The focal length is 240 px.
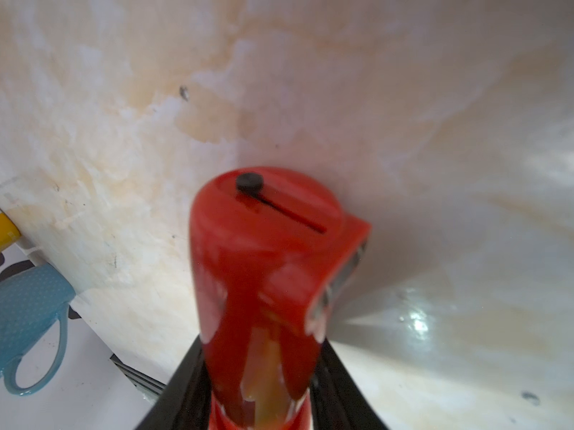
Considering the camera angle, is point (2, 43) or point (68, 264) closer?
point (2, 43)

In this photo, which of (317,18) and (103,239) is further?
(103,239)

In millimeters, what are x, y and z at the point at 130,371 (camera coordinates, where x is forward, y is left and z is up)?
(398, 274, -253)

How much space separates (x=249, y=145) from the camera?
0.070 meters

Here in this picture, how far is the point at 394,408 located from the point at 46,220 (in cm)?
28.6

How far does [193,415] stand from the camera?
0.067m

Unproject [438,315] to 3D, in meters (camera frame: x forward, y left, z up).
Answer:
(0.073, -0.042, -0.026)

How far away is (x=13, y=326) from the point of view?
217 millimetres

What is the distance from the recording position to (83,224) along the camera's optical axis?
0.161 m

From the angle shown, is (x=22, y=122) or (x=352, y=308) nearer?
(x=352, y=308)

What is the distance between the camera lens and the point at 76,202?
148 millimetres

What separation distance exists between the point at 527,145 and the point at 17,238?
1.387 ft

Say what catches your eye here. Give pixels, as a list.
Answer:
- red flashlight [260,230]

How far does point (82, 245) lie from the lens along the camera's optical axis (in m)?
0.186

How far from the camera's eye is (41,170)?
5.85 inches

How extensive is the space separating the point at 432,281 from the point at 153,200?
0.359 feet

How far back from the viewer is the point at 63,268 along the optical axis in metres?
0.256

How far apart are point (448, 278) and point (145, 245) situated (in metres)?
0.139
